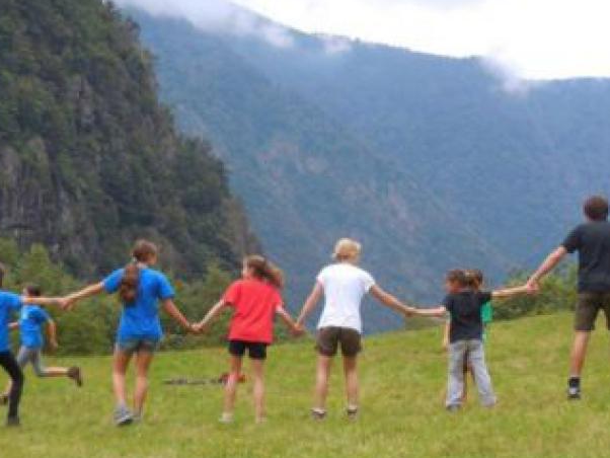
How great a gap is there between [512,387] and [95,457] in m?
11.3

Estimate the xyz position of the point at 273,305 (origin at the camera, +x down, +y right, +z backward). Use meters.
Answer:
(1.11, -0.46, -15.47)

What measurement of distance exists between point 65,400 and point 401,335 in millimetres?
20451

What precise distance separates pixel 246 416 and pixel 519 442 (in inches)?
276

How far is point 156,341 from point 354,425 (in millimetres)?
3176

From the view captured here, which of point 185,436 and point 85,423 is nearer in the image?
point 185,436

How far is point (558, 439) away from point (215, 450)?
3.82 meters

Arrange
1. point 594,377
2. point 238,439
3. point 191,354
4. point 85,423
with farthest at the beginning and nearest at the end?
point 191,354 → point 594,377 → point 85,423 → point 238,439

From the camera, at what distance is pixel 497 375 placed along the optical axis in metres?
24.6

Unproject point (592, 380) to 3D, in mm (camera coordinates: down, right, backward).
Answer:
(2919, 5532, -20651)

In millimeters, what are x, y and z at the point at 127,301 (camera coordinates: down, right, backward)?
(1020, -2504, -14965)

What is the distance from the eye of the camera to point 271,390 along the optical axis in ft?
81.6

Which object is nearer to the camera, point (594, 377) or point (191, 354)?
point (594, 377)

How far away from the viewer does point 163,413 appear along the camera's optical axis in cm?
1902

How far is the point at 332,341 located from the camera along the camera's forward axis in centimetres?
1546

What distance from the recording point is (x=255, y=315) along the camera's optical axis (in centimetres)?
1533

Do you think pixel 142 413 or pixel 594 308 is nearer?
pixel 594 308

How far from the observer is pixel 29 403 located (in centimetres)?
2200

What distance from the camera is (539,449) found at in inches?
433

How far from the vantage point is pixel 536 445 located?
11.3 metres

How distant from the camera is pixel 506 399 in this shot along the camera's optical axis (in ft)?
60.1

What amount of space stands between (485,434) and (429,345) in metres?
23.6

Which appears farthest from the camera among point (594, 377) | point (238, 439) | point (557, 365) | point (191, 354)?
point (191, 354)
